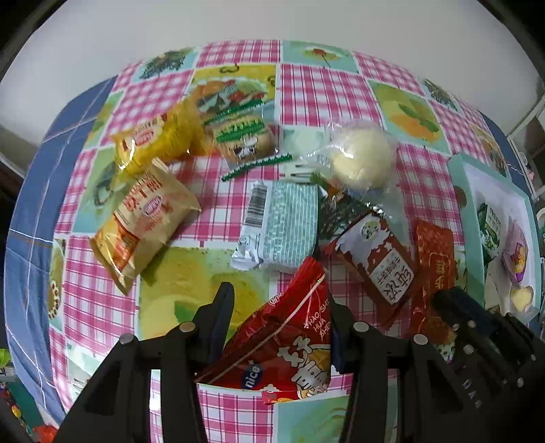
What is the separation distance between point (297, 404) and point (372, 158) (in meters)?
0.20

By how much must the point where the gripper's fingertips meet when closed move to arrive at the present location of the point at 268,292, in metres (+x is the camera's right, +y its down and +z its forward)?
(-0.002, 0.009, 0.025)

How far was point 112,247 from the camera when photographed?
0.425 ft

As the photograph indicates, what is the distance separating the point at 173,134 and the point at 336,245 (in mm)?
164

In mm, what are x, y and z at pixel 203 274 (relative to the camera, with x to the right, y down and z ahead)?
(-54, 32, 158)

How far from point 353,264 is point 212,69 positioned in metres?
0.30

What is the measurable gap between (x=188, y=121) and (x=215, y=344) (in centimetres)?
18.1

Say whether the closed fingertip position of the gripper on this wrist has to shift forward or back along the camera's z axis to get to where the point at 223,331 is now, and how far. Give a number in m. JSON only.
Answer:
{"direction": "back", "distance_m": 0.045}

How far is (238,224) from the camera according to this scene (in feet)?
0.56

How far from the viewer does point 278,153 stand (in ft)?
0.62

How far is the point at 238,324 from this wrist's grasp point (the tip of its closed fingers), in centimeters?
4.6

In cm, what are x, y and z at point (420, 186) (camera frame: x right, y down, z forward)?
(16.2, -5.2, 18.2)

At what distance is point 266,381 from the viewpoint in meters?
0.07

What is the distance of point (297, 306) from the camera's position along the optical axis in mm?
81

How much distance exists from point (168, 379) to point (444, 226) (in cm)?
25.9

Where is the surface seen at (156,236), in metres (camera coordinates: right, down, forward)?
(-0.090, 0.002, 0.146)

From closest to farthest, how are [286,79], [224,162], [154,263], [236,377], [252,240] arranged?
[236,377] → [252,240] → [154,263] → [224,162] → [286,79]

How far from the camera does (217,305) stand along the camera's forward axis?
0.09 metres

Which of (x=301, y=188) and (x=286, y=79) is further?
(x=286, y=79)

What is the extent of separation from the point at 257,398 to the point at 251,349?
9.8 cm

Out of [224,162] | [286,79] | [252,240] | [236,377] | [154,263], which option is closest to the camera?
[236,377]

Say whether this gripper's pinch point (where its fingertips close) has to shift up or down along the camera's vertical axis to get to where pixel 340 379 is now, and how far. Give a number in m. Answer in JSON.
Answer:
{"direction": "down", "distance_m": 0.083}

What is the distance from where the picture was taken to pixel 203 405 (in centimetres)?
12.3

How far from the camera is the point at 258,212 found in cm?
14.4

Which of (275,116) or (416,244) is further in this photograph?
(275,116)

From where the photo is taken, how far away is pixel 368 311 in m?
0.15

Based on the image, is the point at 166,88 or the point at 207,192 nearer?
the point at 207,192
